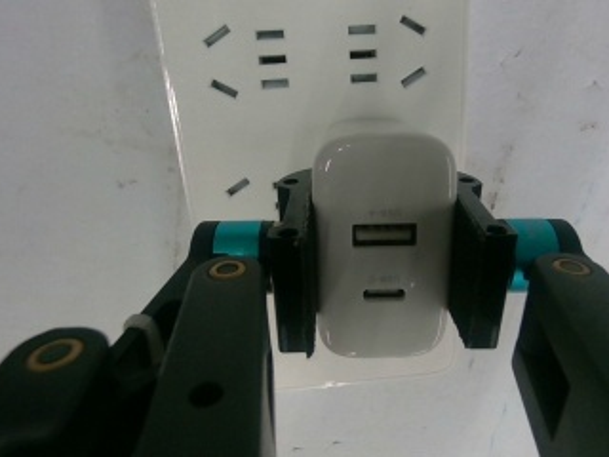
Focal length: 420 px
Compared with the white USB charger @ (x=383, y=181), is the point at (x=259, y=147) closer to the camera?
No
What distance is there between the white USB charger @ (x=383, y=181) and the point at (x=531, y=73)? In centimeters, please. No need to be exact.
Close to 10 centimeters.
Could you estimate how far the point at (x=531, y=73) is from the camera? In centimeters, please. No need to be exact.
Roughly 14 centimeters.
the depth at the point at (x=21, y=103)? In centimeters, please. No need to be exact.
Looks like 15 centimeters.
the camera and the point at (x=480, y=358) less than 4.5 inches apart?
No
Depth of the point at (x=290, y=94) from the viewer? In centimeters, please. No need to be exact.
The camera is 12 centimeters from the point at (x=290, y=94).
